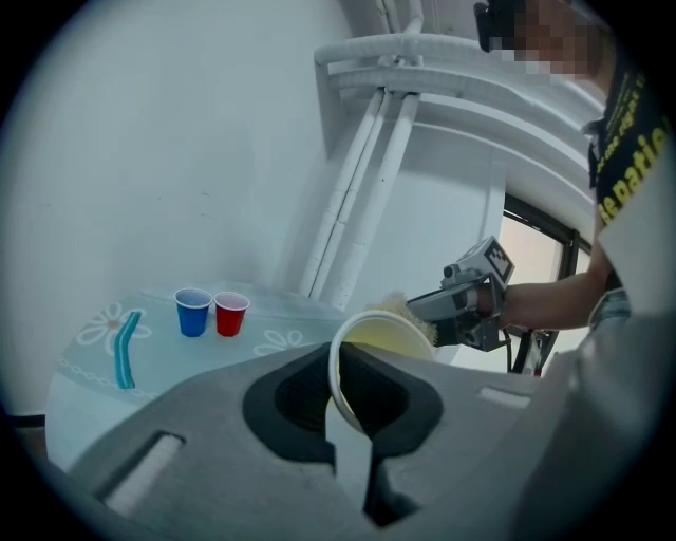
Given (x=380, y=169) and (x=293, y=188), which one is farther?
(x=293, y=188)

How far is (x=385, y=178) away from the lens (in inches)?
25.18

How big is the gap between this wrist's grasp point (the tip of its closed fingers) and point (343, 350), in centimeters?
1.6

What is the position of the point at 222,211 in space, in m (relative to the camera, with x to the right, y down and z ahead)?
(-0.473, -0.224, 0.549)

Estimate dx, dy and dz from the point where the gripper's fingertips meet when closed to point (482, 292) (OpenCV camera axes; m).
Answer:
(0.183, -0.019, 0.056)

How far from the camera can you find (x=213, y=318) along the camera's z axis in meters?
0.31

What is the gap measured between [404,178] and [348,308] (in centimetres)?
84.4

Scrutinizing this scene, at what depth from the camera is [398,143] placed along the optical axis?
625 mm

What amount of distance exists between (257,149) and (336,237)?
0.54 meters

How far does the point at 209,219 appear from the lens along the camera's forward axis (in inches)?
20.20

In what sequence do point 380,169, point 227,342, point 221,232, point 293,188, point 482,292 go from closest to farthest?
point 482,292 < point 227,342 < point 221,232 < point 380,169 < point 293,188

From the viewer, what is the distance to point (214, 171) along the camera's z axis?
1.503 ft

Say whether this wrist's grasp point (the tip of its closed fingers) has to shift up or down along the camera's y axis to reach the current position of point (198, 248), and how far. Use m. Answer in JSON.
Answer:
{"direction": "up", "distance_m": 0.123}

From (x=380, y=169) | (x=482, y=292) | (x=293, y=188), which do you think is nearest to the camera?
(x=482, y=292)

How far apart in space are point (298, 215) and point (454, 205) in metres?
0.92

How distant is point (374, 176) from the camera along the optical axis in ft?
2.28

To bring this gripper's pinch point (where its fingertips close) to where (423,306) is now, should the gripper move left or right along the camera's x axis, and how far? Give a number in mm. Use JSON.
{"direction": "right", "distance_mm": 91}

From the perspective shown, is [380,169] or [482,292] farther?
[380,169]

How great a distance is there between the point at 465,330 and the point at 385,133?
3.220ft

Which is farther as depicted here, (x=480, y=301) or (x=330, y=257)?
(x=330, y=257)

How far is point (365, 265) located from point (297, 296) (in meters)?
0.43

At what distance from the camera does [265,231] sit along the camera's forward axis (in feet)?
2.59

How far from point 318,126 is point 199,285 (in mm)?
1063

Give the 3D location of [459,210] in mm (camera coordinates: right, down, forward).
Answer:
(662, -303, 713)

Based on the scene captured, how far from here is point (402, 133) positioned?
24.41 inches

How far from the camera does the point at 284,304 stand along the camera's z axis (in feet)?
1.76

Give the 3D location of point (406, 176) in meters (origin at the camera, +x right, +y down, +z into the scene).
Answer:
(0.405, -0.532, 0.829)
